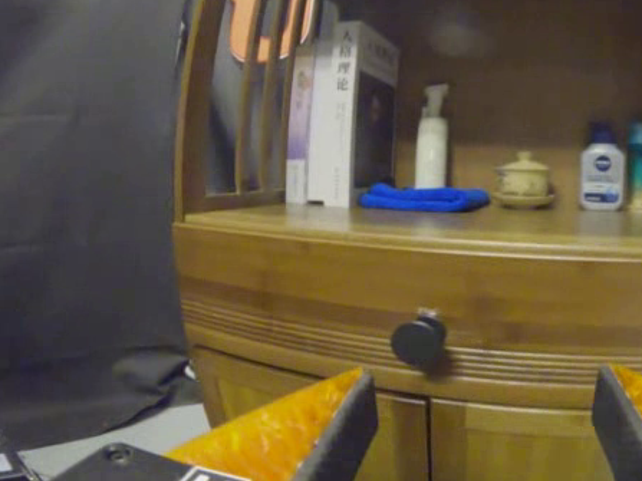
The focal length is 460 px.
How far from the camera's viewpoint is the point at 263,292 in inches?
16.78

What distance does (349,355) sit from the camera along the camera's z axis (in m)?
0.395

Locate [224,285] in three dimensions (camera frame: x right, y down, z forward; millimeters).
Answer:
(-97, 50, 449)

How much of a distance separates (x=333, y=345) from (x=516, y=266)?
0.179 m

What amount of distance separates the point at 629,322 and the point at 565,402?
3.74 inches

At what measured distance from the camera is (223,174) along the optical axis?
1.334m

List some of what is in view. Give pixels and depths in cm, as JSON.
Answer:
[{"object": "folded blue cloth", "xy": [422, 198], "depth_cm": 55.9}, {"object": "white-and-blue lotion bottle", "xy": [602, 173], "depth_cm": 54.2}, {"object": "white spray bottle", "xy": [431, 138], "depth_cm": 63.9}, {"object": "small lidded jar", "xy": [523, 178], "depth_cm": 55.6}]

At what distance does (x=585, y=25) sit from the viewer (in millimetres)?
537

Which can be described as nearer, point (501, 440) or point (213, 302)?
point (501, 440)

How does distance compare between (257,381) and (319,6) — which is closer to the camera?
(257,381)

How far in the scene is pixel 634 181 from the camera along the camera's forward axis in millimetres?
539

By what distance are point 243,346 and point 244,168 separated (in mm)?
239

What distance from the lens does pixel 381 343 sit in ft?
1.239

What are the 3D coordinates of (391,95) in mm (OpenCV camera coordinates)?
(99, -253, 673)

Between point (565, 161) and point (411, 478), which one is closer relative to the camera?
point (411, 478)

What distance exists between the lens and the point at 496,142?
643 millimetres

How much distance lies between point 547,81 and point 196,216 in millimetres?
532

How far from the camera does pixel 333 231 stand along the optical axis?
40.4 cm
